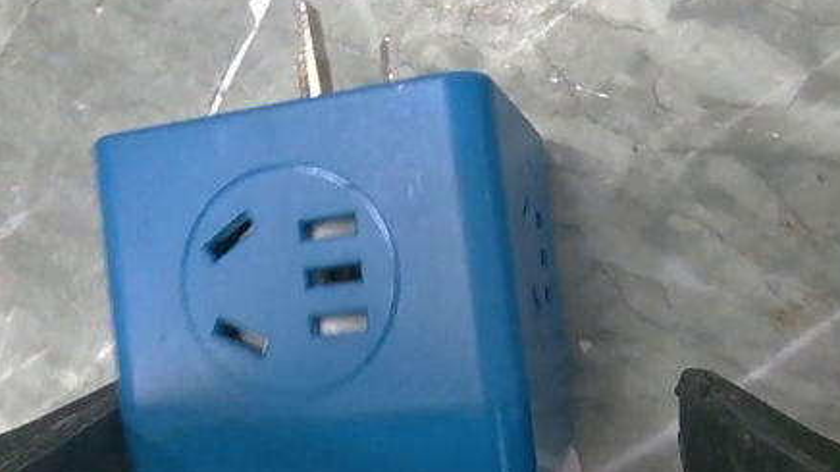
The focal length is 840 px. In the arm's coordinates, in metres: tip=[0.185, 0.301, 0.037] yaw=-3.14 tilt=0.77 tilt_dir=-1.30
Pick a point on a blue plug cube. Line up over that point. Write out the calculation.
Blue plug cube: pixel (340, 307)
Spot straight below the gripper: (427, 384)
Error right in the image ≈ 0.000 m
Error up in the image ≈ 0.020 m
Image right, in the arm's axes = (cos(yaw), sin(yaw)) = (cos(-3.14), sin(-3.14)) = (-1.000, -0.002)
Image up, in the arm's axes = (-sin(yaw), cos(yaw)) = (0.002, -1.000)
Move = error right × image right + error up × image up = 0.000 × (-1.000, -0.002) + 0.020 × (0.002, -1.000) = (0.000, -0.020) m
Target = tip + move = (0.185, 0.301) + (0.000, -0.020) = (0.185, 0.281) m
Length of the move = √(0.000² + (-0.020)²) = 0.02000 m
Already lined up (within 0.02 m)? 0.02000 ≥ 0.02, so no
